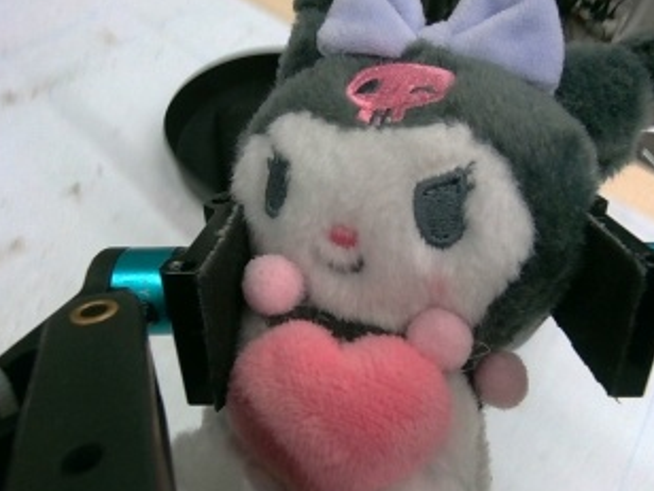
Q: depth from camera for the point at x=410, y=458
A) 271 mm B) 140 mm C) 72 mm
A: C
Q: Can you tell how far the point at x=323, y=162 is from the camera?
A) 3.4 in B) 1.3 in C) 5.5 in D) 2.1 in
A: A
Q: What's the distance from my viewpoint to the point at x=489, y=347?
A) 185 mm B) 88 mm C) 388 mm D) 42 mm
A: B
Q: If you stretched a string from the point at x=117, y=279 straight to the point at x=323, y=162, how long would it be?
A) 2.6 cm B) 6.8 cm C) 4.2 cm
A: C
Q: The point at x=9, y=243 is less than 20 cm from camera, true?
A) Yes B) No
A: B
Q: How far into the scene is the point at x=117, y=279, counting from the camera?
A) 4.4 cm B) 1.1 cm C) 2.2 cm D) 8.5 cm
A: D
